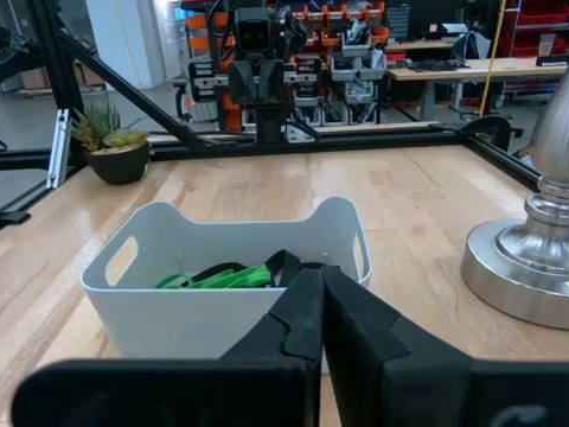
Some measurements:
Input: how far between the surface at (32,129) and the surface at (477,331)
No need to be exact.
Output: About 4.08 m.
Input: Depth reading at the surface at (480,140)? No need to be exact.
Output: About 0.68 m.
Input: Please compare the surface at (78,132) and the surface at (75,261) and say which is nearer to the camera.
Output: The surface at (75,261).
Input: Between the surface at (32,129) and the surface at (27,316), which is further from where the shot was taken?
Output: The surface at (32,129).
